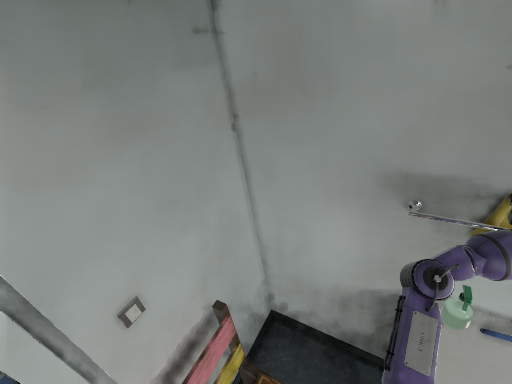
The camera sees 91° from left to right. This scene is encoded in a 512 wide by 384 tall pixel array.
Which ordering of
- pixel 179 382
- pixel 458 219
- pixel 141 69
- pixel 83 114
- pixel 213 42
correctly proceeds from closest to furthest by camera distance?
1. pixel 83 114
2. pixel 141 69
3. pixel 458 219
4. pixel 213 42
5. pixel 179 382

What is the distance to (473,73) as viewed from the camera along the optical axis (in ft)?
2.447

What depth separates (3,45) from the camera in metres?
0.541

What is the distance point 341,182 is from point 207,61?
31.40 inches

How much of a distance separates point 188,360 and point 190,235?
0.690 meters

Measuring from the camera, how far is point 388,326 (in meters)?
1.552

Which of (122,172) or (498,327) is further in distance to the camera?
(498,327)

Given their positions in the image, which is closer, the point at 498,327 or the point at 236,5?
the point at 236,5

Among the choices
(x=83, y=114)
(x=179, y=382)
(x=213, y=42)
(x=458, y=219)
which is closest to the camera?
(x=83, y=114)

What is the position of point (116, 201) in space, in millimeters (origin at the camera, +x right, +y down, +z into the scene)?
(-456, 31, 818)

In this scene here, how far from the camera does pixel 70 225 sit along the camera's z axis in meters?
0.713

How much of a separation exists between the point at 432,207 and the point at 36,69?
136.0cm

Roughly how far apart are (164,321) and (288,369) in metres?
1.267

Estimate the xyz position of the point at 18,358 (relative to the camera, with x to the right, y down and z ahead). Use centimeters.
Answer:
(-64.5, 45.2, 67.9)

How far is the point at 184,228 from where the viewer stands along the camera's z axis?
3.635ft

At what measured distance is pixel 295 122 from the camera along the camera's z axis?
1.119m

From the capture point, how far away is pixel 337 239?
137.3 cm

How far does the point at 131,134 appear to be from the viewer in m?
0.824

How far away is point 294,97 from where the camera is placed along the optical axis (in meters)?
1.059

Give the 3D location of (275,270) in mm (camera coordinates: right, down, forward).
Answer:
(144, 578, 1840)

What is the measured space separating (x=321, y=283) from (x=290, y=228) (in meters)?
0.466

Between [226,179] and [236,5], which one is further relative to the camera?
[226,179]

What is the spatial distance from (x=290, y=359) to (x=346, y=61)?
6.702 ft
